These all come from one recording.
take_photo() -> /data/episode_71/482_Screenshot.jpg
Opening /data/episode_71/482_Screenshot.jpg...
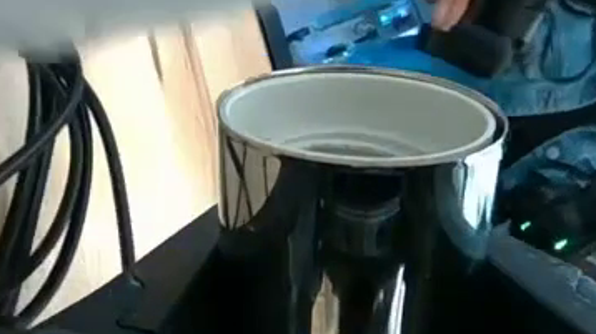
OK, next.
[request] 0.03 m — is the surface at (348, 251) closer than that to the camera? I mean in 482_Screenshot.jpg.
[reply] Nope.
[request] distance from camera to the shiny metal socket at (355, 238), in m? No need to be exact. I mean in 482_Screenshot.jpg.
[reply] About 0.07 m.
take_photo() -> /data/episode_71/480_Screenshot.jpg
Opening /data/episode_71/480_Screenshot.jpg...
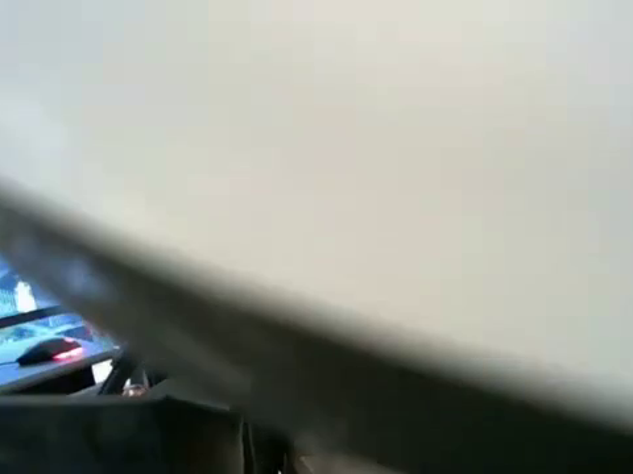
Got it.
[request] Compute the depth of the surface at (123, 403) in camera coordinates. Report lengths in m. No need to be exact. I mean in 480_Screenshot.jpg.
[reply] About 0.04 m.
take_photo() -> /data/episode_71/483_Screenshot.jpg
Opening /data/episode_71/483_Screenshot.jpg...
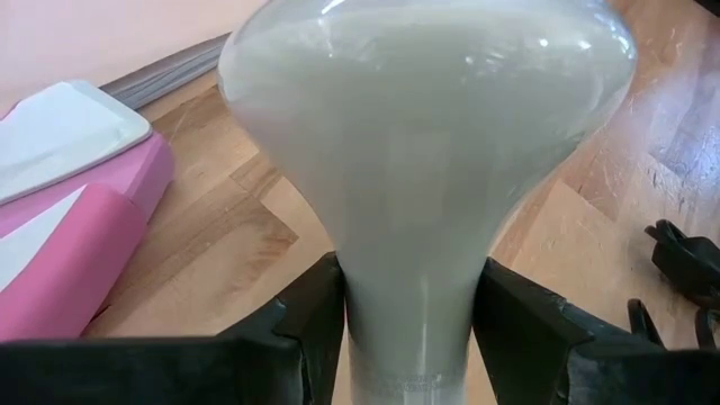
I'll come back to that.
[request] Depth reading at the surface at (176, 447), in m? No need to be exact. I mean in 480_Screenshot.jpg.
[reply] About 0.04 m.
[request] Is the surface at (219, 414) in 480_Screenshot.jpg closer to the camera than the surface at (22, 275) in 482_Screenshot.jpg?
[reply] Yep.
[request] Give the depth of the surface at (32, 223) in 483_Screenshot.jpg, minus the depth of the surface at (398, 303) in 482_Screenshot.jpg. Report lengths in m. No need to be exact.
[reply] 0.03 m.
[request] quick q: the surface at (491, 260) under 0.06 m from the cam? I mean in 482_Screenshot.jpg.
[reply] Nope.
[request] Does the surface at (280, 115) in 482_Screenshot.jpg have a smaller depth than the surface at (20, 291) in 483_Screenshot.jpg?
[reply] Yep.
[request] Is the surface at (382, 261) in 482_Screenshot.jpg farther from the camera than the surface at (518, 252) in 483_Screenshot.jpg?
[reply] Nope.
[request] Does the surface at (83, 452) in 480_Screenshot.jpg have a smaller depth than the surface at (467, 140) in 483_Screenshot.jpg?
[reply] Yep.
